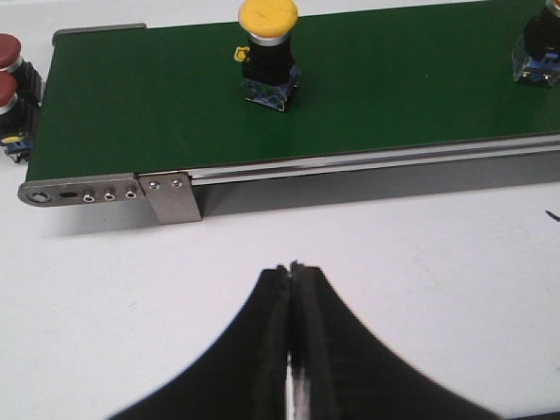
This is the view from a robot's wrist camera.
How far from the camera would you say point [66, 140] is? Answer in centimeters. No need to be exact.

Approximately 34 cm

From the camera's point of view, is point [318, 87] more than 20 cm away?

Yep

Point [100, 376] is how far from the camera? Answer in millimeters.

Approximately 324 mm

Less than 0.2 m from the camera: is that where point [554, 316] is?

Nope

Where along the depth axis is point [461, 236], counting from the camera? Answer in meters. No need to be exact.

Approximately 0.37 m

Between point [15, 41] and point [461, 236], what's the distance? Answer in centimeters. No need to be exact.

Approximately 39 cm

